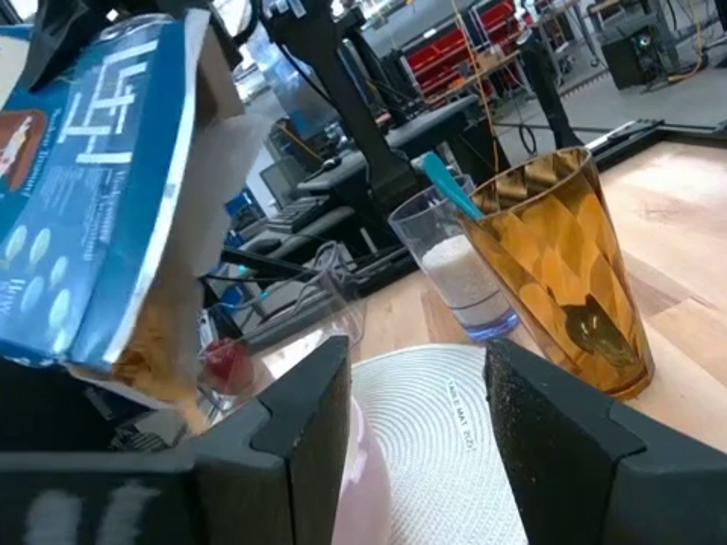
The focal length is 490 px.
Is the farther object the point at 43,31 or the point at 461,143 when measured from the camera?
the point at 461,143

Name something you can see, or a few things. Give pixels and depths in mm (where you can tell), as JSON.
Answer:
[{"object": "clear glass", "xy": [465, 280]}, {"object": "round white placemat", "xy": [429, 401], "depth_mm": 436}, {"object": "blue-handled spoon", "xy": [446, 191], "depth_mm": 322}]

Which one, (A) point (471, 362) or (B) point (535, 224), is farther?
(A) point (471, 362)

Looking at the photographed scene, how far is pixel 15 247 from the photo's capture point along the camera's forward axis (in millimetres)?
271

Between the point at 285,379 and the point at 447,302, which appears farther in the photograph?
the point at 447,302

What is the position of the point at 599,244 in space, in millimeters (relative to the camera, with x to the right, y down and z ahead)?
(138, -16, 283)

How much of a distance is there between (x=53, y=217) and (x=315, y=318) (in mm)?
460

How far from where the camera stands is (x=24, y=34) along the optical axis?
0.329m

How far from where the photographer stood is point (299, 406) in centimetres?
7.2

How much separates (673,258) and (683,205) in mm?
114

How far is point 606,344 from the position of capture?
0.305 m

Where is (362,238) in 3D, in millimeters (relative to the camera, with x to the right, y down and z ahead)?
(-1, -95, 1381)

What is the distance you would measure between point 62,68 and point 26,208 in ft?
0.323

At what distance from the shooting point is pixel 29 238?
269mm

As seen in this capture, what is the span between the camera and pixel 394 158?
0.697m

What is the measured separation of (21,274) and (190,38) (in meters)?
0.154

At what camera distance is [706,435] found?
0.873 feet

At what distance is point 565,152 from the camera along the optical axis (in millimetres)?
314
